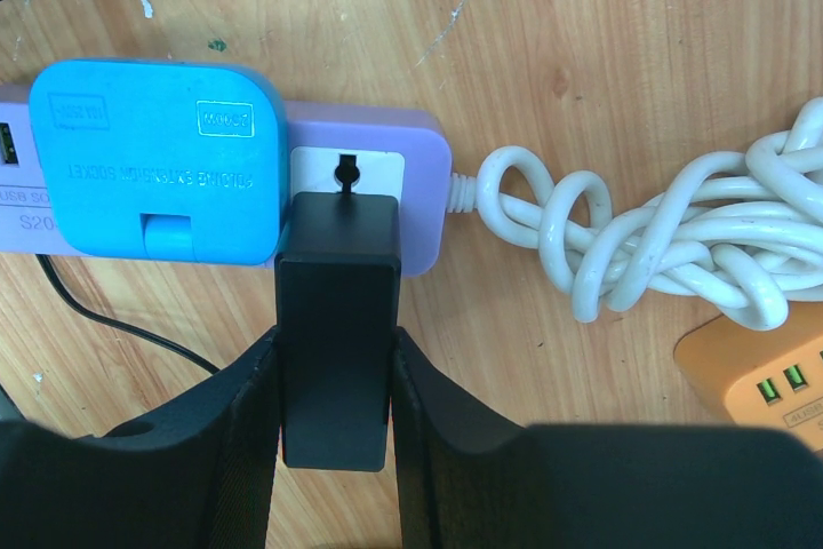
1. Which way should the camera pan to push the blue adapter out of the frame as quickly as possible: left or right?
right
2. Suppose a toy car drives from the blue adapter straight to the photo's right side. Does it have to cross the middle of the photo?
yes
